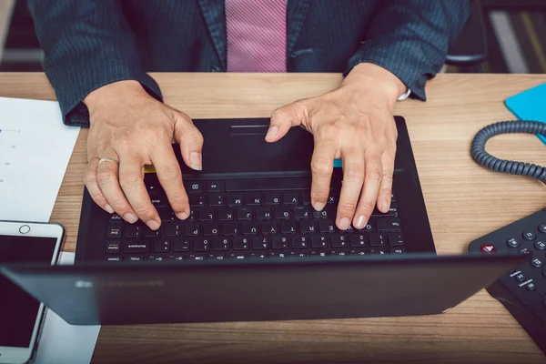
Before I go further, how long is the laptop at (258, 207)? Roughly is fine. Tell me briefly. close to 13 inches
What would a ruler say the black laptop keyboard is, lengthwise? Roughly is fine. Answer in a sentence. That's around 11 inches.
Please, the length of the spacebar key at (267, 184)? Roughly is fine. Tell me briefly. Maybe 3 inches.
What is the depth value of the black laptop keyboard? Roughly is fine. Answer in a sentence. The black laptop keyboard sits about 25 inches away.
